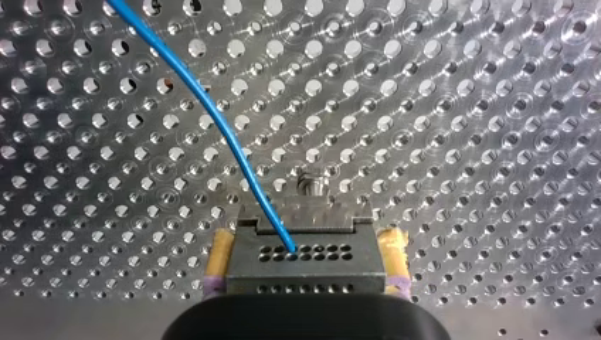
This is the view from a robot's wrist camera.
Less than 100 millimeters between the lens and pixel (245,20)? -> No
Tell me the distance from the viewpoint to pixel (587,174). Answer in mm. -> 274
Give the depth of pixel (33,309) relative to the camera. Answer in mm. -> 338
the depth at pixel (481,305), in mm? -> 328
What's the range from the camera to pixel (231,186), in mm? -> 284
